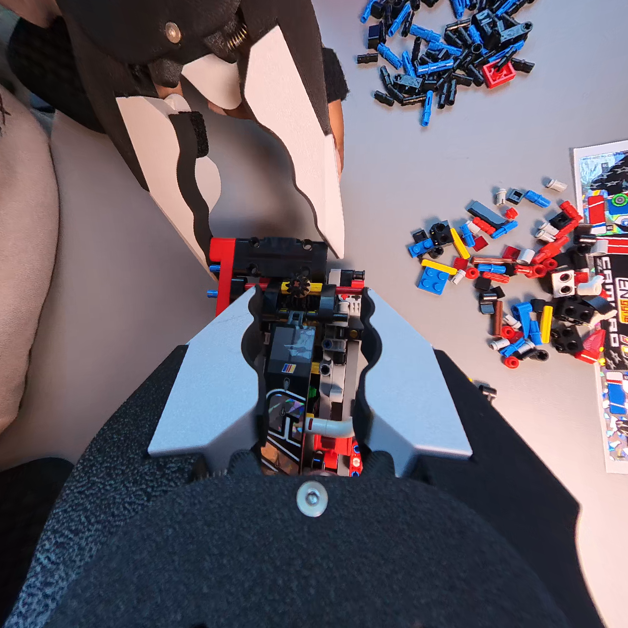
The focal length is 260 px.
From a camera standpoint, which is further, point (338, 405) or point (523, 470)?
point (338, 405)

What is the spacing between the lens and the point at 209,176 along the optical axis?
0.576ft

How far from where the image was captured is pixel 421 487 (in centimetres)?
5.1

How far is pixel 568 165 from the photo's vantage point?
0.175 m

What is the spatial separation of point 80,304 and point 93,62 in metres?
0.200

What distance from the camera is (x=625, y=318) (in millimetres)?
161

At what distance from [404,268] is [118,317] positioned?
244mm

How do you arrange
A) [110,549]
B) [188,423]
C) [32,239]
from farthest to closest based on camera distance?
1. [32,239]
2. [188,423]
3. [110,549]

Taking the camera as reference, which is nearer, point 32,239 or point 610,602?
point 610,602

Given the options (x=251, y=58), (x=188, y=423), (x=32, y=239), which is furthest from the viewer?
(x=32, y=239)

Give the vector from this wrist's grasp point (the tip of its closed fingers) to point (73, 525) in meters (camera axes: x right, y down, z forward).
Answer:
(-0.045, 0.054, -0.104)

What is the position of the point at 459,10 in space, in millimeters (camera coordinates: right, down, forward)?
(106, -221, 192)

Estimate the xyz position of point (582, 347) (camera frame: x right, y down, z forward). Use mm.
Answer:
(162, 20, 159)

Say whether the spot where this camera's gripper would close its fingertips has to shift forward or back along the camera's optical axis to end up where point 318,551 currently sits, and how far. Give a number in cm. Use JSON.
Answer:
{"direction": "back", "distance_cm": 10.9}

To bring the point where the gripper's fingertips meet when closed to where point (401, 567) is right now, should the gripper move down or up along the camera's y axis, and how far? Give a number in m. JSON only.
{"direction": "down", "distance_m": 0.054}

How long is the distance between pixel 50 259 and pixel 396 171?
316 millimetres

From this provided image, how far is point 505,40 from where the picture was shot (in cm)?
18.2

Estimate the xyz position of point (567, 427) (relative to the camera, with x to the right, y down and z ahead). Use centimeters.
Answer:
(15.8, 7.1, 16.4)

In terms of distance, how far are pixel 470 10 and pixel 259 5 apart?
0.200 m

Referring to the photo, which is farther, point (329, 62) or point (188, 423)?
point (329, 62)

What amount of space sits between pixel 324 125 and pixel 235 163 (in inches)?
5.28

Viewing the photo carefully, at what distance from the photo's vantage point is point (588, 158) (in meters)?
0.172

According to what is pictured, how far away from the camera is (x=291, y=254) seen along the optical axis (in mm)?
158

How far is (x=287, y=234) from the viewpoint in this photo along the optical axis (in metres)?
0.209

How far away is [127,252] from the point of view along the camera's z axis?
236 mm

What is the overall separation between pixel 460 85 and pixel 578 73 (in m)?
0.073

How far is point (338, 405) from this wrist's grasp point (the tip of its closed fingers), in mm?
72
